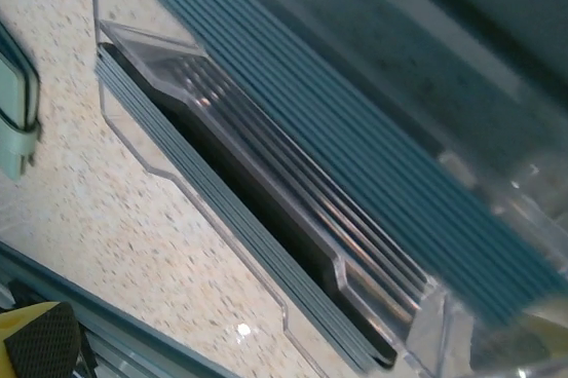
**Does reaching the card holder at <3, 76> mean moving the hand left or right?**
left

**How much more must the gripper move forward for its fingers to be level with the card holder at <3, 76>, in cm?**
17.8

